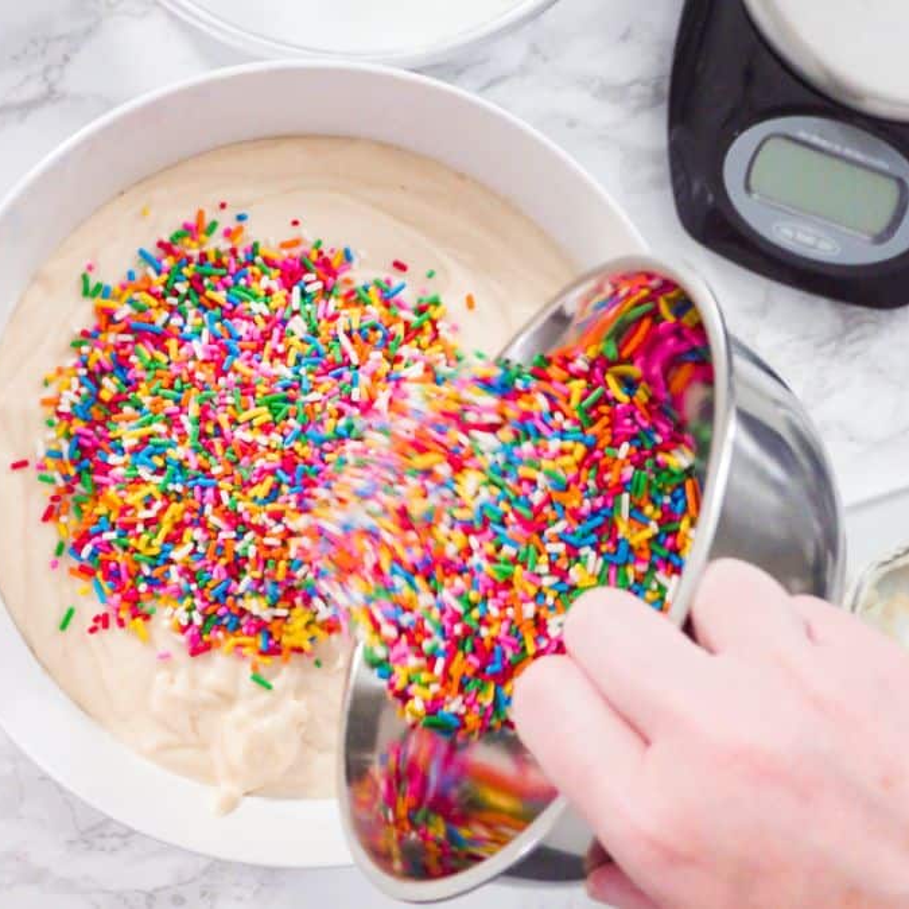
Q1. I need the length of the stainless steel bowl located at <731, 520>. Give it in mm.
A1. 170 millimeters

